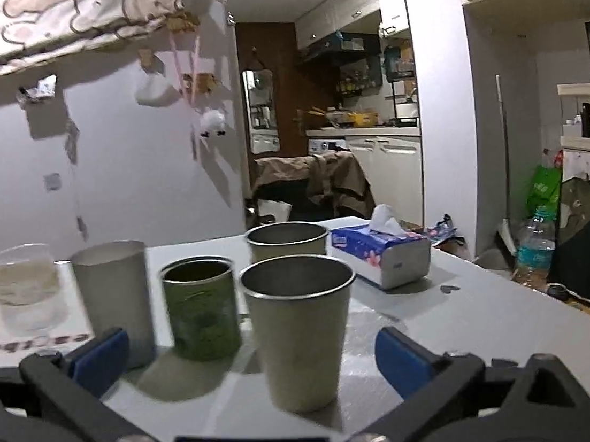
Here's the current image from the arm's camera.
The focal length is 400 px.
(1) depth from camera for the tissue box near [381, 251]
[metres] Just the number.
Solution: 0.455
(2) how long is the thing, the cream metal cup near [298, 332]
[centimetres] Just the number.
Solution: 12.0
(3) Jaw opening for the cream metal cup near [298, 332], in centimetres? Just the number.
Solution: 6.5
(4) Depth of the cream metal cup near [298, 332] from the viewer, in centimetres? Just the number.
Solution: 24.8
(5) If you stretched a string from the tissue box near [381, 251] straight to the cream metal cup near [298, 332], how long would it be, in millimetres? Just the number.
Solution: 243
